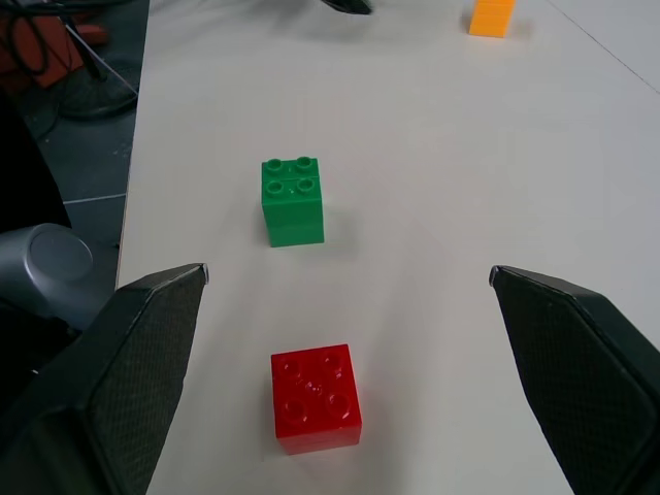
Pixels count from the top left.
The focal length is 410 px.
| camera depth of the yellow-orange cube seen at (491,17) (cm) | 33.8 |
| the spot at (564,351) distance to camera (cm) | 7.2 |
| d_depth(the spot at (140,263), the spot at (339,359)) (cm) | 7.6 |
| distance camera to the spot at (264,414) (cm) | 17.0 |
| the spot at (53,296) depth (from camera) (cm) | 35.0 |
